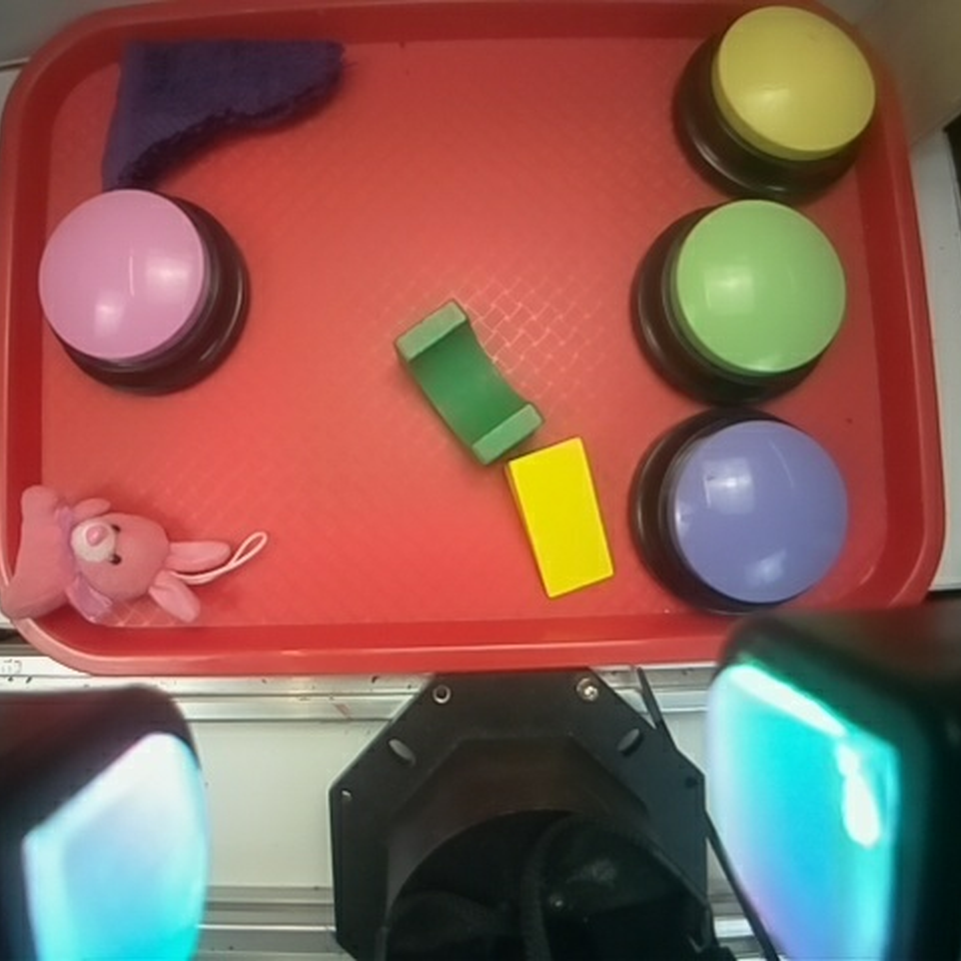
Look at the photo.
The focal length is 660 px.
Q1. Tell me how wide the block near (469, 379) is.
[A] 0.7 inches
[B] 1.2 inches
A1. B

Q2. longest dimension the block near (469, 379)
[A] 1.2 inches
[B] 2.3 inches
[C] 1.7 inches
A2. B

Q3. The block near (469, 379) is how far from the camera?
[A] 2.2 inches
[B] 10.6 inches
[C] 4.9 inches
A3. B

